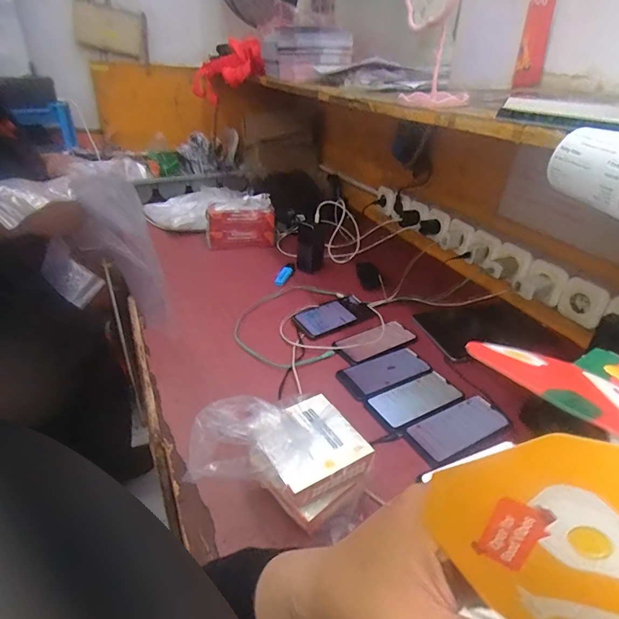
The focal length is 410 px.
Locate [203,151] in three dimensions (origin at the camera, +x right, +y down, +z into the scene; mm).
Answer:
(-358, -531, 1379)

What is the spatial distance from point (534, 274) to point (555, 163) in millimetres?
497

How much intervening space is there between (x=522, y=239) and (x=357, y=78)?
0.480m

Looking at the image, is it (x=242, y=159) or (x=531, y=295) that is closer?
(x=531, y=295)

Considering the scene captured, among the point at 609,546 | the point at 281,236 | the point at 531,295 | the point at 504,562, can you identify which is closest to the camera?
the point at 609,546

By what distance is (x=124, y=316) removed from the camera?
2.494 ft

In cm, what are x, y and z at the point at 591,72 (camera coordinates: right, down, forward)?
(50.4, -42.3, 73.2)

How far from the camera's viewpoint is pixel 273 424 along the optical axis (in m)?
0.443

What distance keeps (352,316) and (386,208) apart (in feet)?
1.611

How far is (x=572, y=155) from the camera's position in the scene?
1.229ft

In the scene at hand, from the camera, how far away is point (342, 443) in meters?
0.482

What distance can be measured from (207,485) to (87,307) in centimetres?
38.4

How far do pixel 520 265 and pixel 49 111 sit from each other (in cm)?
136.6

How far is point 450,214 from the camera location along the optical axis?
1.021 meters

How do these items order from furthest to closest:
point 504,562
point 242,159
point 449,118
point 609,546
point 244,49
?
point 242,159 > point 244,49 > point 449,118 > point 504,562 > point 609,546

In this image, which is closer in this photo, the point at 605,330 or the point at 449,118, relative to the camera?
the point at 449,118

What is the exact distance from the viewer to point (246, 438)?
1.442 feet

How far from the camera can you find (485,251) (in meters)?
0.904

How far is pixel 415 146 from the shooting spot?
107.7 cm

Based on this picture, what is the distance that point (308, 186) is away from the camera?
3.940 feet

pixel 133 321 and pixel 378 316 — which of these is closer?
pixel 133 321

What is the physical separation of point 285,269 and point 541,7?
0.714 metres

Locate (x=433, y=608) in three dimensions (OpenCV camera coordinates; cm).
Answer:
(4.9, 11.8, 16.1)
